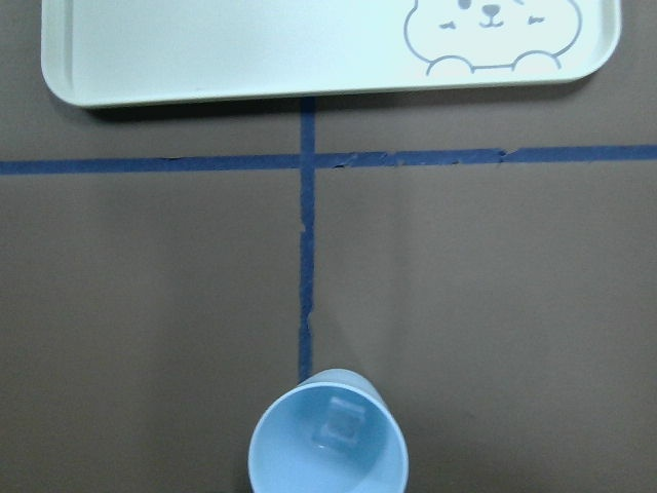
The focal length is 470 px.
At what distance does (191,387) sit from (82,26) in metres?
0.264

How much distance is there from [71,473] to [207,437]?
0.329 feet

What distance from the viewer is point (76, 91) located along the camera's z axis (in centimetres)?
33.2

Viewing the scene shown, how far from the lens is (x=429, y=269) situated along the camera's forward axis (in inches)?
12.14

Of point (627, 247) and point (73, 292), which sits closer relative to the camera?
point (627, 247)

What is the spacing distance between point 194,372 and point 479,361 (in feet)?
0.617

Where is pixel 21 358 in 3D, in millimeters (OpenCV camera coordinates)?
(-216, 80, 331)

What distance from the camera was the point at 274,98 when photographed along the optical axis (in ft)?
1.055

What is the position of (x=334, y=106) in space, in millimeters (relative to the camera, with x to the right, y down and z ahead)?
(3, -93, 318)

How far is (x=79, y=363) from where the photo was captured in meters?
0.327

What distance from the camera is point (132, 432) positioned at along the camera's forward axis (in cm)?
32.2

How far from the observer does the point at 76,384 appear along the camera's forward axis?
32.7 centimetres

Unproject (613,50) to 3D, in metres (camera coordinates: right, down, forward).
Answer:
(0.181, -0.124, 0.302)

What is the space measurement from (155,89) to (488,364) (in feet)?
0.945

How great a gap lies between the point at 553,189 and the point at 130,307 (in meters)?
0.291

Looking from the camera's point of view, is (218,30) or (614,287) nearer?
(614,287)

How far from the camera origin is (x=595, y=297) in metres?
0.299

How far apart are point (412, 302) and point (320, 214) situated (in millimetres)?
83

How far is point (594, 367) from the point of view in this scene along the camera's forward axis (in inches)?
11.70

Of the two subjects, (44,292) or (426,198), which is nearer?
(426,198)

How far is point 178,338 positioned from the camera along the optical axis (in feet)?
1.055
